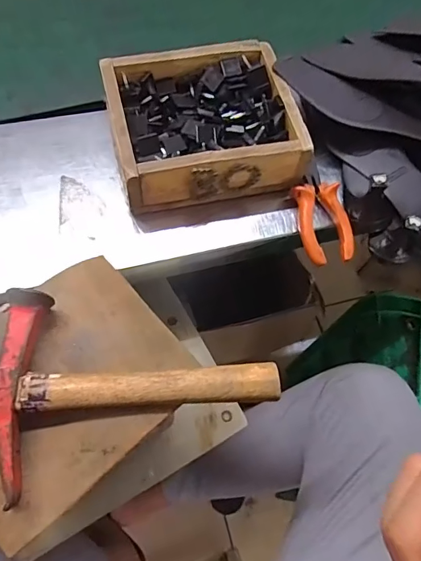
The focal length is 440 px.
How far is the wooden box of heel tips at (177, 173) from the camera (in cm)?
45.6
